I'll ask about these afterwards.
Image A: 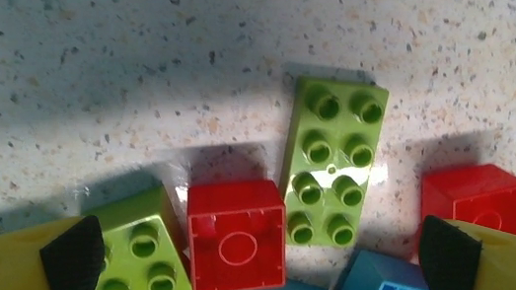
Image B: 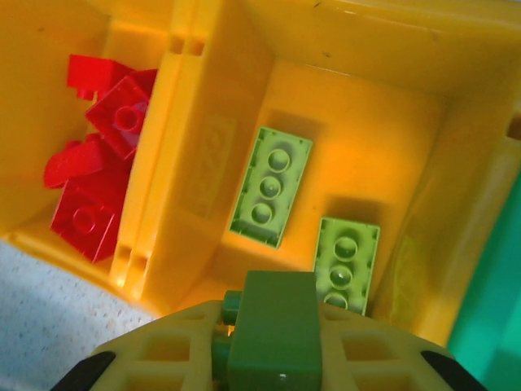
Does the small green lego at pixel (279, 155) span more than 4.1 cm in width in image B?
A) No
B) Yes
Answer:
A) No
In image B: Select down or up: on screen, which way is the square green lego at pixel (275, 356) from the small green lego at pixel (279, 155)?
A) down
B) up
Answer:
A) down
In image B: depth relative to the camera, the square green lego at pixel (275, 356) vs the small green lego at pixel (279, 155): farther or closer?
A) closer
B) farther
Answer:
A) closer
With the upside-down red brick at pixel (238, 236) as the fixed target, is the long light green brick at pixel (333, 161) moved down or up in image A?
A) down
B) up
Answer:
A) down
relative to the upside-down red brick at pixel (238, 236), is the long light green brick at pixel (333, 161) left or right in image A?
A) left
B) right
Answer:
B) right
